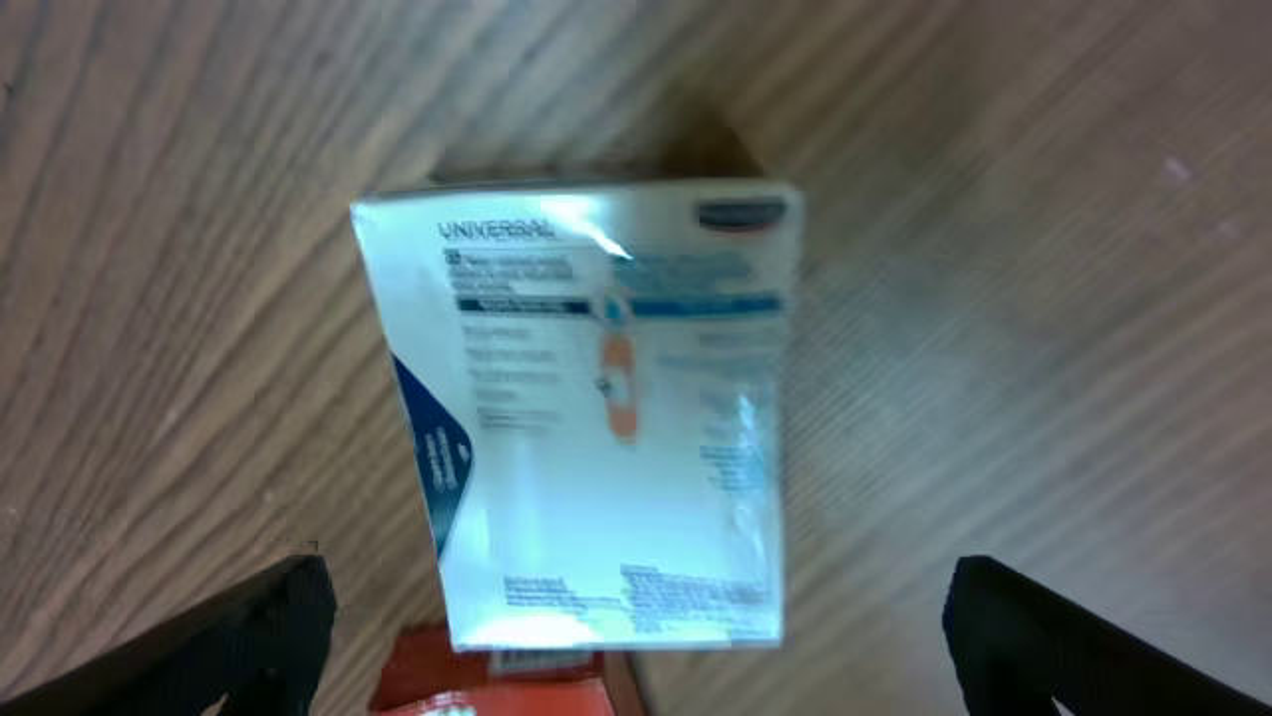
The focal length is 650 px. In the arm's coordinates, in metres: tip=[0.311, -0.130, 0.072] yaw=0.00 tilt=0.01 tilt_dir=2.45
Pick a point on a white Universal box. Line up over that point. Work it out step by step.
White Universal box: pixel (595, 398)
Spot straight below the gripper: (632, 444)
Offset right in the picture: about -0.007 m
Offset up in the picture: about 0.009 m
Picture right, in the arm's axes = (cos(yaw), sin(yaw)) = (cos(0.00), sin(0.00)) = (1.000, 0.000)
Picture up, in the arm's axes = (-sin(yaw), cos(yaw)) = (0.000, 1.000)
Move = offset right * picture right + offset up * picture up = -0.007 * (1.000, 0.000) + 0.009 * (0.000, 1.000) = (-0.007, 0.009) m
New position = tip + move = (0.311, -0.130) + (-0.007, 0.009) = (0.304, -0.121) m
Length of the move = sqrt((-0.007)^2 + 0.009^2) = 0.011 m
Lined up to begin with (within 0.02 m)? 0.011 < 0.02, so yes
